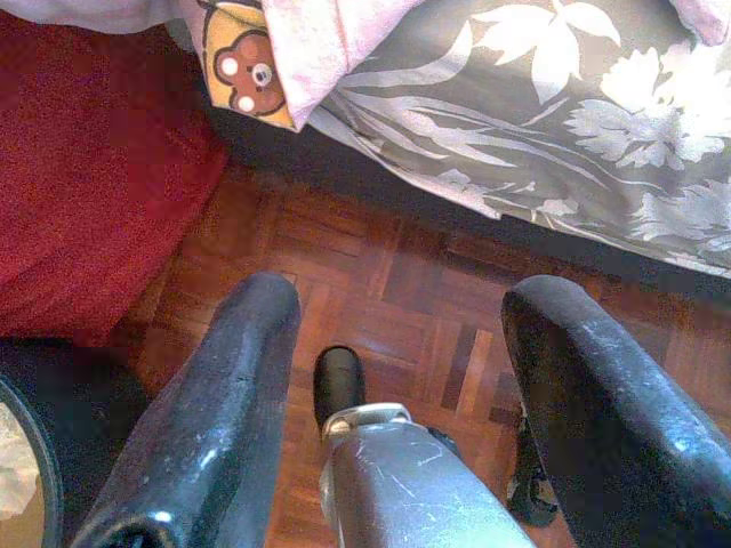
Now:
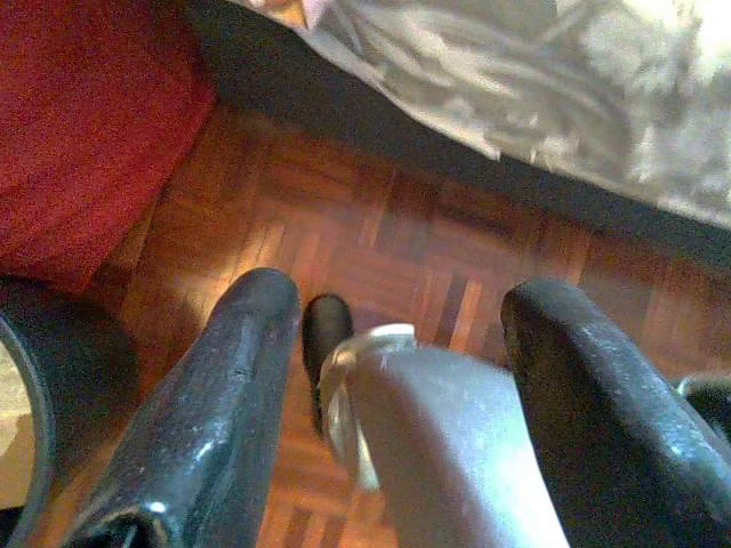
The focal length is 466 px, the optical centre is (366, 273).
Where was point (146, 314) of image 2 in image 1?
[162, 366]
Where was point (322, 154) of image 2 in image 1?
[331, 208]
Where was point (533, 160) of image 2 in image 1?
[535, 219]
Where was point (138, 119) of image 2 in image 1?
[153, 187]
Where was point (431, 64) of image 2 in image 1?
[423, 140]
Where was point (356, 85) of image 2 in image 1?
[357, 154]
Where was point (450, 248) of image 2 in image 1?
[459, 298]
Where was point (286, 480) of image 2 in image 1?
[295, 531]
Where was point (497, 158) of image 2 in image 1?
[498, 217]
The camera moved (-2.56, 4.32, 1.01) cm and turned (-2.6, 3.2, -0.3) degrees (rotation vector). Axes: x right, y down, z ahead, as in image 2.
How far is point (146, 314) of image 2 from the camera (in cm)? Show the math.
In image 1: (162, 366)
Lens distortion: small
Without the rotation = (162, 366) rotated by (2.6, -3.2, 0.3) degrees = (132, 345)
Shift in y = 345 - 314 = 31 px
Pixels from centre = 345 - 273 = 72 px
Depth = (focal length × move down - pixels from centre × move ahead) / shift = (466 × 4.32 - 72 × 1.01) / 31 = (2013.12 - 72.72) / 31 = 1940.4 / 31 = 62.6 cm
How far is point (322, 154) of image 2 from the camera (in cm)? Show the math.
In image 1: (331, 208)
Lens distortion: small
Without the rotation = (331, 208) rotated by (2.6, -3.2, 0.3) degrees = (305, 186)
Shift in y = 186 - 154 = 32 px
Pixels from centre = 186 - 273 = -87 px
Depth = (focal length × move down - pixels from centre × move ahead) / shift = (466 × 4.32 - (-87) × 1.01) / 32 = (2013.12 - (-87.87)) / 32 = 2100.99 / 32 = 65.7 cm
